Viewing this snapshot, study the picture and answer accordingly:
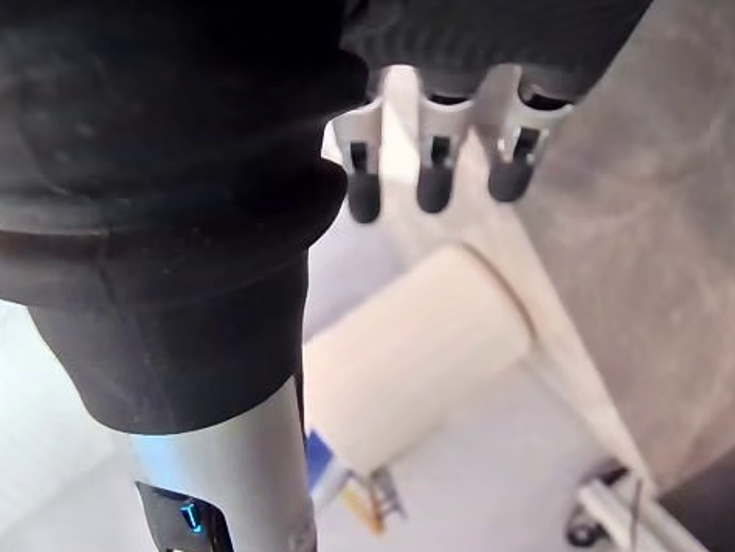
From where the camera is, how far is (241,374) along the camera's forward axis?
0.215 ft

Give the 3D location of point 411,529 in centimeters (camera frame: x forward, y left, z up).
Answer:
(82.5, -7.9, -45.1)

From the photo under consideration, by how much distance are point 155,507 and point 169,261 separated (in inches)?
1.86

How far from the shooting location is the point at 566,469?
85.6cm

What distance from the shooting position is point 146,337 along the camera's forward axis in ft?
0.189

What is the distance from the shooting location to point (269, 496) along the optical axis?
0.078 metres

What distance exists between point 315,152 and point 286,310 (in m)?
0.022

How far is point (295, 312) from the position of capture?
6.9 cm

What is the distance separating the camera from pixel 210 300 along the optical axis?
0.057m

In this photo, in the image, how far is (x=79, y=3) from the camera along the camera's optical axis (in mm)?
39

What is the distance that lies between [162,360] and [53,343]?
0.046 ft

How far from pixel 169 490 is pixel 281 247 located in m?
0.043

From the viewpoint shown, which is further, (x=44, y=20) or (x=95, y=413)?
(x=95, y=413)

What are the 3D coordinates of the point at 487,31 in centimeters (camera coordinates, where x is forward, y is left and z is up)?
(8.2, -2.2, 4.4)

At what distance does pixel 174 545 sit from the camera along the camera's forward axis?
79 millimetres

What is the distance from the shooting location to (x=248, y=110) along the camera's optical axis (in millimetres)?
49

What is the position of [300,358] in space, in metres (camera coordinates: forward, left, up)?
(0.076, 0.011, -0.014)

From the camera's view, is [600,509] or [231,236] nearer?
[231,236]

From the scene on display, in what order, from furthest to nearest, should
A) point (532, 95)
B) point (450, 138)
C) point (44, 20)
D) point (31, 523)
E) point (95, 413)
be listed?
point (31, 523)
point (450, 138)
point (532, 95)
point (95, 413)
point (44, 20)

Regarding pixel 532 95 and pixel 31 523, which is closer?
pixel 532 95

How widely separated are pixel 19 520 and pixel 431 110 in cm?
89.2

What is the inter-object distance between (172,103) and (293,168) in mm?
17

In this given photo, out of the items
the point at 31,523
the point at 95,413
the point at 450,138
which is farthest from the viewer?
the point at 31,523
